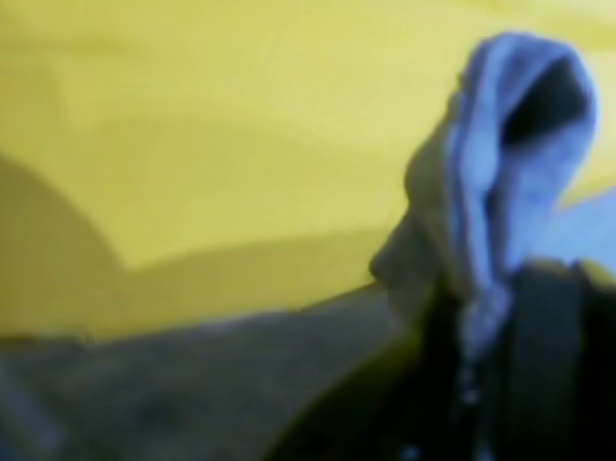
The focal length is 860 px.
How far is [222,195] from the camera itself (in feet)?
0.711

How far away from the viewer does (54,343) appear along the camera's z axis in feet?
0.598

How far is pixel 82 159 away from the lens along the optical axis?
0.658 feet

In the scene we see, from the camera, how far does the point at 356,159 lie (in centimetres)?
24.6

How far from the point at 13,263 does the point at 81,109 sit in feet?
0.128

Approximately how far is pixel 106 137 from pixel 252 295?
0.046 meters

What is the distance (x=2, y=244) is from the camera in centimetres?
18.4

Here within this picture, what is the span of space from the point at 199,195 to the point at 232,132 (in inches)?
0.82

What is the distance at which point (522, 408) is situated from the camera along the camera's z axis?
0.094m

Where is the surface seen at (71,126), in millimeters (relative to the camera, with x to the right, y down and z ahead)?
(-47, -21, 201)

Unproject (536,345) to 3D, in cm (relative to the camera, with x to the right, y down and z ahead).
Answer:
(2.7, 1.3, 9.7)

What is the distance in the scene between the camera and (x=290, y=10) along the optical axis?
250mm

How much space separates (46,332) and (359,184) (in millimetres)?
95

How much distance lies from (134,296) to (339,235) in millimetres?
60

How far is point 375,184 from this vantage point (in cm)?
24.7

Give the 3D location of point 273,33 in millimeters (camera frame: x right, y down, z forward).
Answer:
(-7, -51, 243)

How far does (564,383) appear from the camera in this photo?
9.5 centimetres

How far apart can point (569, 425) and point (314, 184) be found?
0.147 metres
